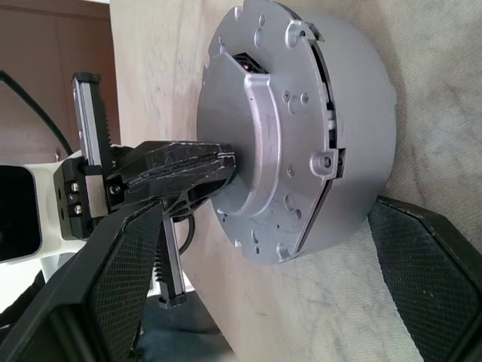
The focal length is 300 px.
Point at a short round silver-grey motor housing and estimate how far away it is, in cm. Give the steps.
Position in the image: (298, 92)
Edge pixels: (296, 14), (296, 256)
Apparent size = 256 - 14 = 242 px
Actual size: about 7.3 cm
Depth = focal length * actual size / apparent size = 300 * 7.3 / 242 = 9.0 cm
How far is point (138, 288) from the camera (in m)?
0.08
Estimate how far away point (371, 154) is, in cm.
8.5
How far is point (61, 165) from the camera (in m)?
0.14
